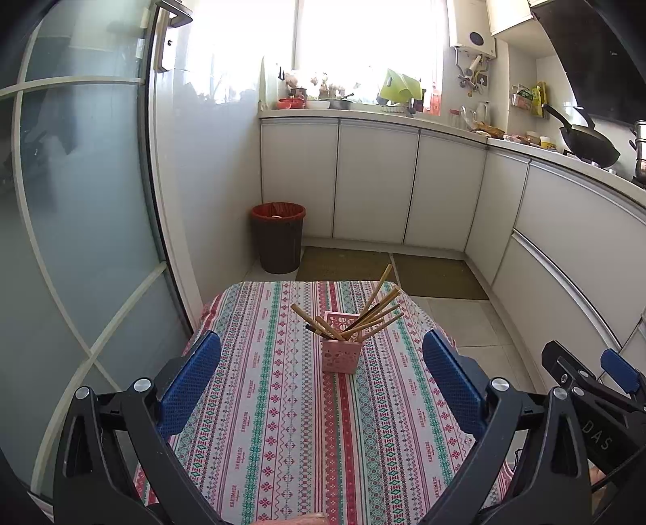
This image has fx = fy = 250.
<question>Say how far pixel (175, 137) is from pixel (166, 203). Answer in cm.</question>
<answer>26.8</answer>
<question>does pixel (395, 267) sit further than 70 centimetres away from the lens</question>
<answer>Yes.</answer>
<question>What's the camera depth reading for pixel (414, 286) (cm)?</question>
<answer>116.8</answer>
<question>How far off is pixel (423, 442) from whoever took this picture (cm)?</question>
<answer>32.0</answer>
<question>Compared with pixel (175, 137), is pixel (450, 295) farther from the camera?</question>
<answer>Yes.</answer>
